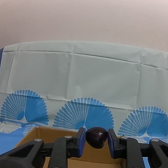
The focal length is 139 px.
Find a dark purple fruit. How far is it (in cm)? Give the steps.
Pixel: (97, 137)
Edges: (96, 126), (96, 148)
Apparent size = 148 − 126 = 22 px
True size ≈ 2.3 cm
Distance = focal length × true size / apparent size = 139 × 2.3 / 22 = 14.5 cm
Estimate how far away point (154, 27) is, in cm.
71.7
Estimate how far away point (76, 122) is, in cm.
61.6
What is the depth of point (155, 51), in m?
0.636
